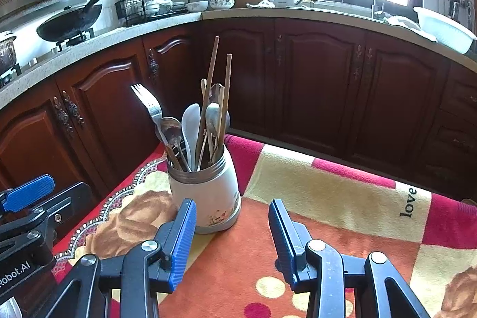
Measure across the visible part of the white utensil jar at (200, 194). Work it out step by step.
Physical span: about 9.6 cm
Edge pixels: (174, 202), (237, 184)
Apparent span = sqrt((237 - 174)^2 + (202 - 184)^2) = 66 px
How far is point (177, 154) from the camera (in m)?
0.292
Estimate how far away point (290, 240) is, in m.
0.084
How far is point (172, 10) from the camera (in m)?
1.146
